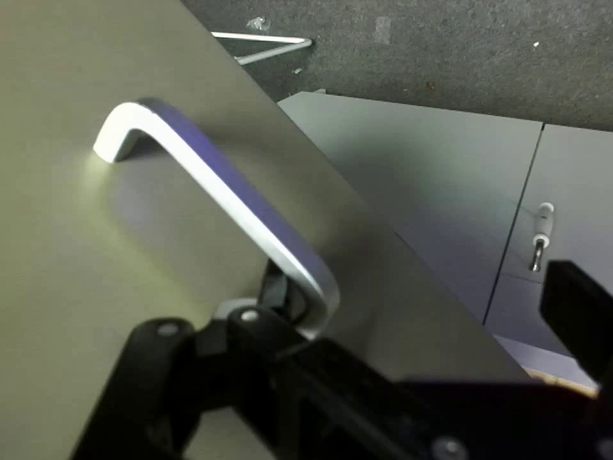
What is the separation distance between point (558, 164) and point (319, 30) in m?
0.82

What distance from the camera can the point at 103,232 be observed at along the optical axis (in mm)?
156

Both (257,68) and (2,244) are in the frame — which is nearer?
(2,244)

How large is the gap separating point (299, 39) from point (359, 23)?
0.19m

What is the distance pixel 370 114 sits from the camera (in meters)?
1.10

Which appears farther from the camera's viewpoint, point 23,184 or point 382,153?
point 382,153

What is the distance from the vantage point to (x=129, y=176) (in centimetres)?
16.9

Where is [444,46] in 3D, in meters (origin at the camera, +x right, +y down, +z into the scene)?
(0.361, -0.481, 1.219)

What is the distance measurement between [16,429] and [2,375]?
0.01 metres

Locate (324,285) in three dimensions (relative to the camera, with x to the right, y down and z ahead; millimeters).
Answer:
(5, 17, 142)

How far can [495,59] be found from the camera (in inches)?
46.22

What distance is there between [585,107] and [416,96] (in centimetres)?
42.1

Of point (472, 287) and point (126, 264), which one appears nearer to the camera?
point (126, 264)

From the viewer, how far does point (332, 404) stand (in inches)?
3.28

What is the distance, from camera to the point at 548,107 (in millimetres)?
1163

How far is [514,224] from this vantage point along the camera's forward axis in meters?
0.63

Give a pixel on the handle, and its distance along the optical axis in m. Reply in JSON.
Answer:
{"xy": [227, 186], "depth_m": 0.142}

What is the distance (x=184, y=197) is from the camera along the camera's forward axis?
17.4cm
